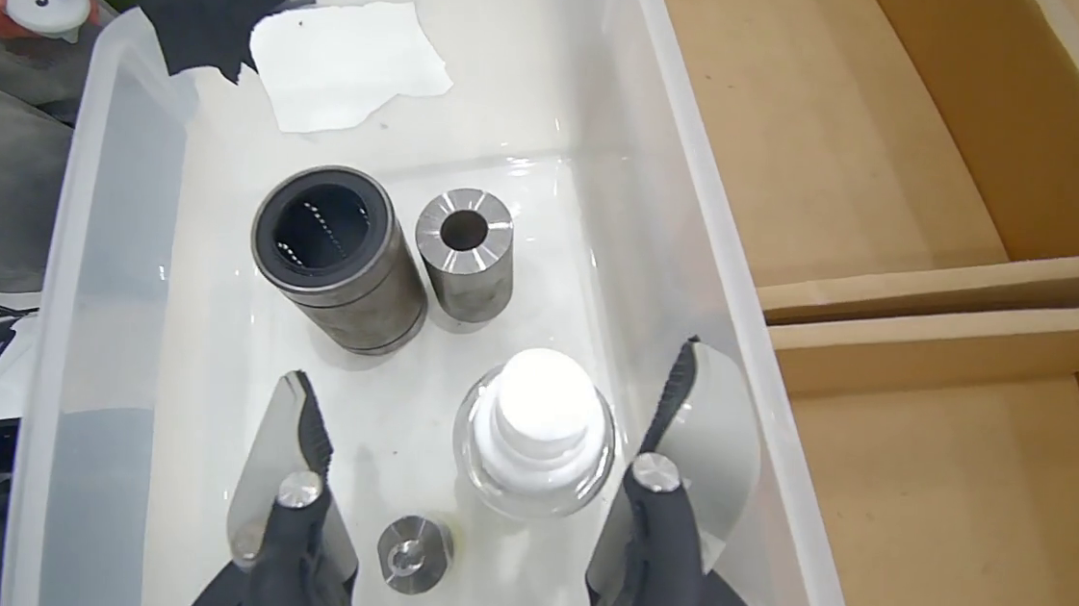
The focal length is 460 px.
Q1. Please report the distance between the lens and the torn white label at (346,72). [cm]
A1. 18.7 cm.

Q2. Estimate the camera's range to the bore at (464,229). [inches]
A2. 7.2 in.

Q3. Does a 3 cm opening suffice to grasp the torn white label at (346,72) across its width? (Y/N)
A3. N.

